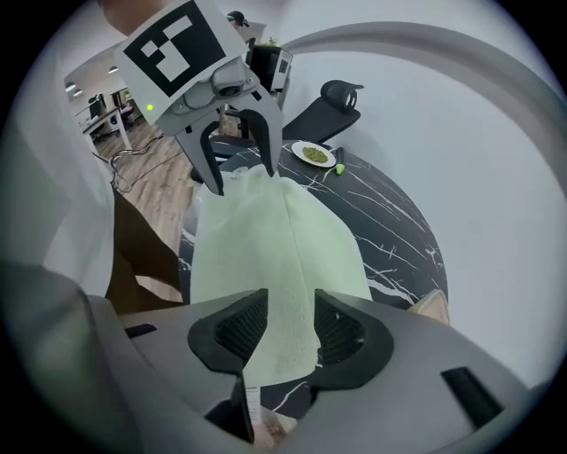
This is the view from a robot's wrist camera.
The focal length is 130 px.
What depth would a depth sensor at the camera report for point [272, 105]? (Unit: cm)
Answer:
11.3
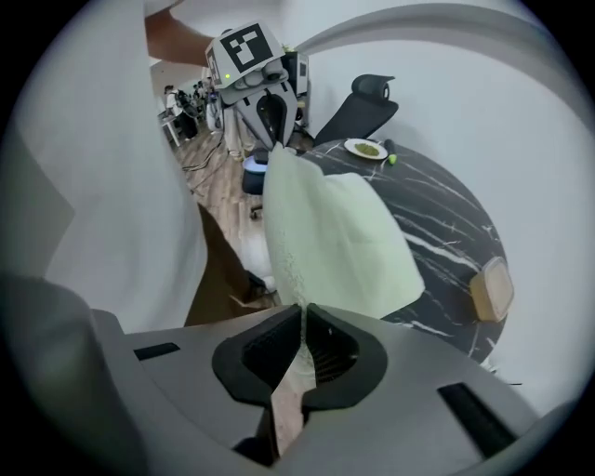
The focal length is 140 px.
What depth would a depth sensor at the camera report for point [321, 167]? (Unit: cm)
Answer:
36.3
